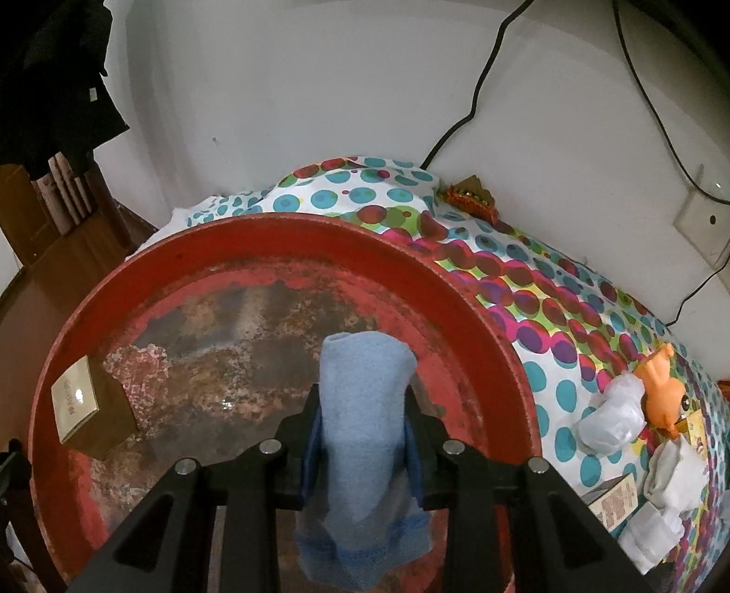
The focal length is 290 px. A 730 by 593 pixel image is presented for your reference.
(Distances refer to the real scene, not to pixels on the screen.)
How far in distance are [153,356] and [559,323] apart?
1.058 feet

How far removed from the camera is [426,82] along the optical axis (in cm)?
23.9

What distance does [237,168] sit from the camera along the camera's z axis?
0.494 m

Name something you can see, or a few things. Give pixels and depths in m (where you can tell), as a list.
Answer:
- orange toy (661, 381)
- folded blue cloth (362, 413): 0.087 m
- red tray (290, 237): 0.214 m

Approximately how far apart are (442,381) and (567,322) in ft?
0.460

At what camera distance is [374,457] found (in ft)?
0.265

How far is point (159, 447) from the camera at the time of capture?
12.3 cm

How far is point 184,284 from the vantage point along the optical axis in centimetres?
20.5

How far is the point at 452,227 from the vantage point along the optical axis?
0.269 metres

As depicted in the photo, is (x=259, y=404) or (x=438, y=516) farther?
(x=259, y=404)

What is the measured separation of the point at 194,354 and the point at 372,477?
0.150 meters

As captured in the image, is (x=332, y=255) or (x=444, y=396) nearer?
(x=444, y=396)

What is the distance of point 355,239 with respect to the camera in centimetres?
20.3

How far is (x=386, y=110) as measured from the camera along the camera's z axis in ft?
0.941

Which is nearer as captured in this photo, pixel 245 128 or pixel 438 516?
pixel 438 516

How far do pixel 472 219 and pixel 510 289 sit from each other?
9.7 cm

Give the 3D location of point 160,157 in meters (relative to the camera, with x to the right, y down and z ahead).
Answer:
(-0.619, -0.443, 0.632)

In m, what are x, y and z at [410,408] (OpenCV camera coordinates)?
(0.016, 0.039, 0.095)
